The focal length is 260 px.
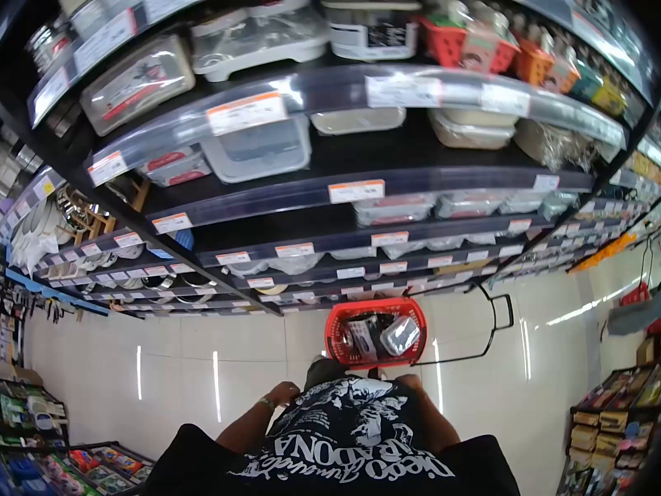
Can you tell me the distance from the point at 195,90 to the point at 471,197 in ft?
1.915

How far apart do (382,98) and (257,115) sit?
14.8 centimetres

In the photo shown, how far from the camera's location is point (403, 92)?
0.823 feet

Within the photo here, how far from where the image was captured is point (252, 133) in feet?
1.413

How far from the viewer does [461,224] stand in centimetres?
68.0

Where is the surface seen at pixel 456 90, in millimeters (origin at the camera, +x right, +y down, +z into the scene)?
(162, -198, 245)

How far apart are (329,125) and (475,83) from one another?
0.948 feet

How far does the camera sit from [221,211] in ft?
1.536

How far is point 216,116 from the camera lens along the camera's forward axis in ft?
0.840

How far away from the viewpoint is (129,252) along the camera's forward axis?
0.686m

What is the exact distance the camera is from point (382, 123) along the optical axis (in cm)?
44.8

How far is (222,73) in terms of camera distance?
0.281m

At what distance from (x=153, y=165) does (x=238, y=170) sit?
184mm

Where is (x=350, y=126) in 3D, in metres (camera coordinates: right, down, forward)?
(0.042, -0.235, 0.455)

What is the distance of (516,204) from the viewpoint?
0.568 m

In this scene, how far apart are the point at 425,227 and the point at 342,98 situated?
0.471 metres

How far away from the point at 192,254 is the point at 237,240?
0.151 metres

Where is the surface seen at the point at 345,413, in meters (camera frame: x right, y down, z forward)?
(0.027, 0.260, 0.341)
